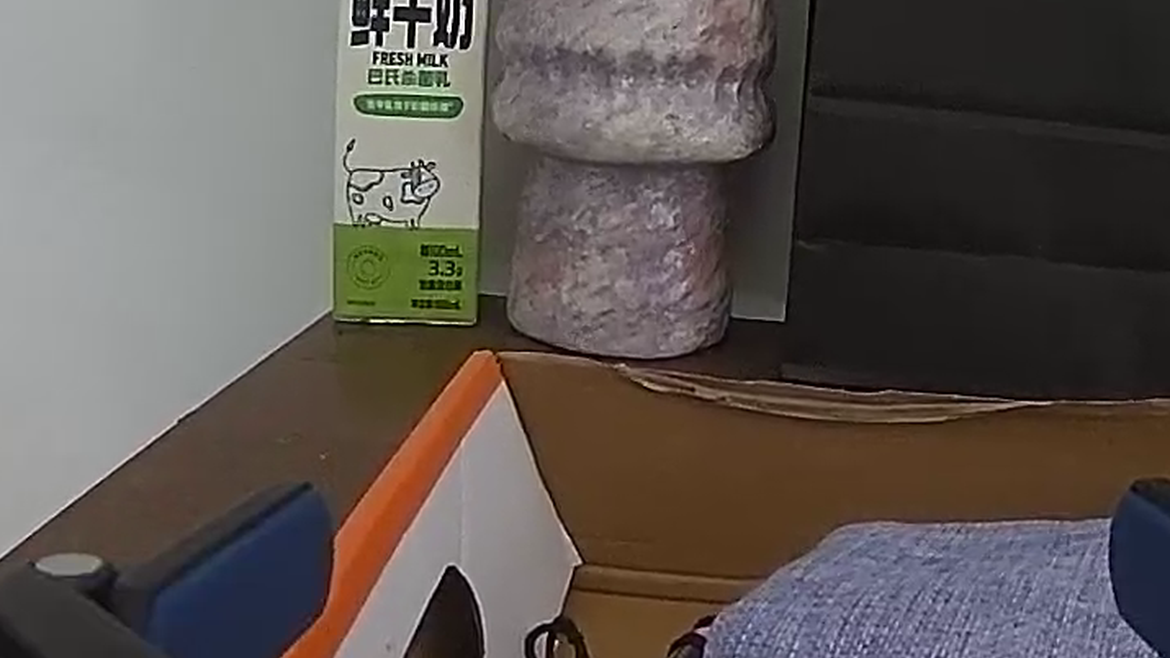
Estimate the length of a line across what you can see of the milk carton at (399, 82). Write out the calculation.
Actual span ≈ 6.9 cm
Endpoints: (338, 80), (482, 85)
Span in pixels = √((482 − 338)² + (85 − 80)²) = 144 px
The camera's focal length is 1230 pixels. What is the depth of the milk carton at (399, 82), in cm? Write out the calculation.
Distance = focal length × actual span ÷ span in pixels = 1230 × 6.9 ÷ 144 = 58.9 cm
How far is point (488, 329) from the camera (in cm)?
58.4
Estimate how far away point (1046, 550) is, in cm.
24.0
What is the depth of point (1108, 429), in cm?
32.8
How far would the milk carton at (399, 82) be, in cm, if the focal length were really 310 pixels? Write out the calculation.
Distance = focal length × actual span ÷ span in pixels = 310 × 6.9 ÷ 144 = 14.9 cm
